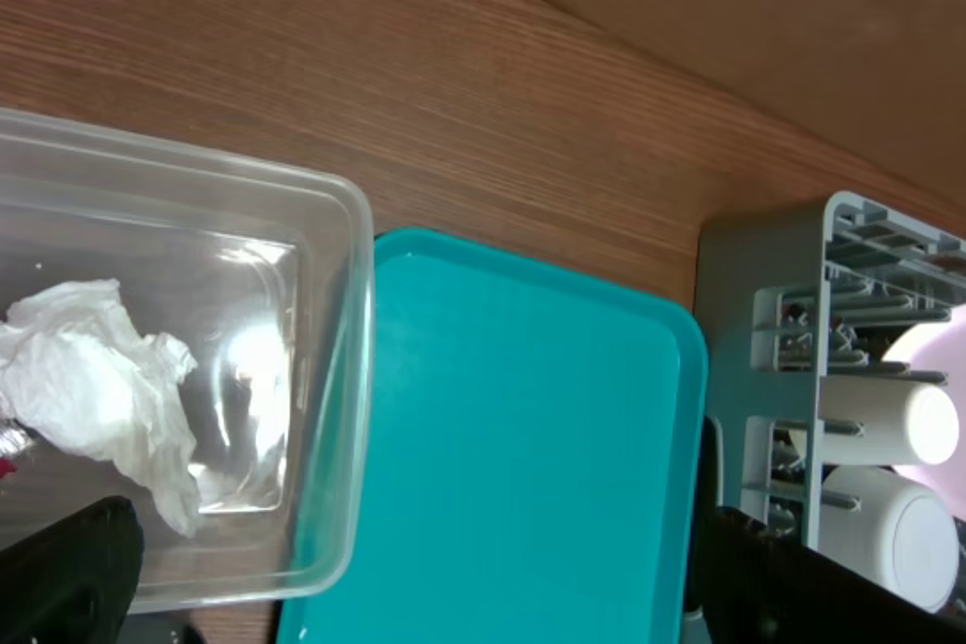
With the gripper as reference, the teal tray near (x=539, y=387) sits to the right.
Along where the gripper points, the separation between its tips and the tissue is 15.2cm.
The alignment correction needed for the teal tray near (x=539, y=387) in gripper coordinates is 8.5cm to the right and 15.3cm down.
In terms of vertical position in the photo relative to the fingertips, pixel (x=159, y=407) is further up.
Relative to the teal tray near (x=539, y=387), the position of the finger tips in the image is lower.
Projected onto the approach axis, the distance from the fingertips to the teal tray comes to 28.5cm.
